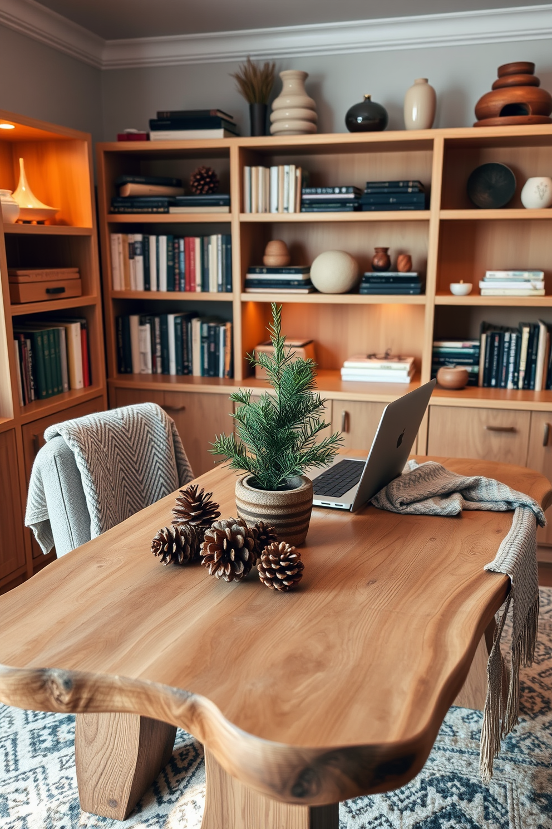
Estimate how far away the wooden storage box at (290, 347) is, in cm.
333.5
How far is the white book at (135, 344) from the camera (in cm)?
343.6
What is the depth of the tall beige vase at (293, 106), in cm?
303.3
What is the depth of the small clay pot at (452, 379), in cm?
300.2
